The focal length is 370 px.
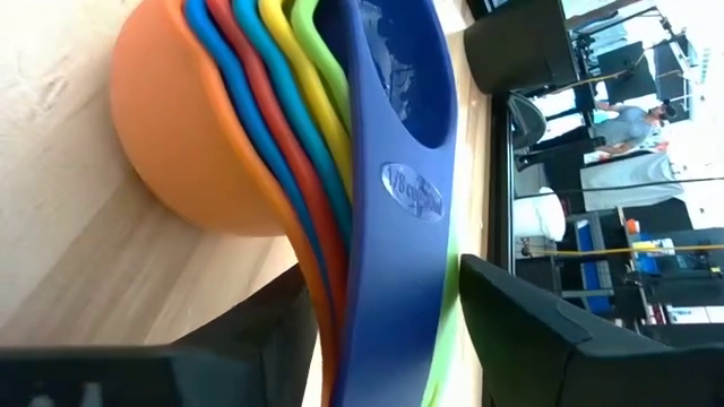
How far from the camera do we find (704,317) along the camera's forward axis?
217.6 cm

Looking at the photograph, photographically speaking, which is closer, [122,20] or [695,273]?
[122,20]

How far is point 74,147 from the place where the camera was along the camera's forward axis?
9.2 centimetres

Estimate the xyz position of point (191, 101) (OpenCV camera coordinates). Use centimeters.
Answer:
(-3.4, -2.1, 7.4)

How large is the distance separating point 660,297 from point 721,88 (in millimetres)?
2215

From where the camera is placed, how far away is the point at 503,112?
44.2 centimetres

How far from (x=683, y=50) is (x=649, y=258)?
7.381ft

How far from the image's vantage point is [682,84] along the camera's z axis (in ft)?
10.733

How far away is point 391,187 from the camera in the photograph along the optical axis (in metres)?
0.069

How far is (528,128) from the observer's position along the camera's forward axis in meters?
0.488

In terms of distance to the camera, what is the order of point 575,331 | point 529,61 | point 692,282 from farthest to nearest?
point 692,282, point 529,61, point 575,331

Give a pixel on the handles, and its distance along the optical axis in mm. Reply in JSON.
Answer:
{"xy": [395, 215], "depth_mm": 69}

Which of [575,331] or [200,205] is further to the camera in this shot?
[200,205]

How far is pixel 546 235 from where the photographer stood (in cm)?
235.3

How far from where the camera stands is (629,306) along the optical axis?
233.3 centimetres

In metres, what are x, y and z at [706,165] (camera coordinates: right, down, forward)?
(3.133, -0.369, 3.268)

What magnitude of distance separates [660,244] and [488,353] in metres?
2.957

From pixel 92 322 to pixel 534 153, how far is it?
15.823ft
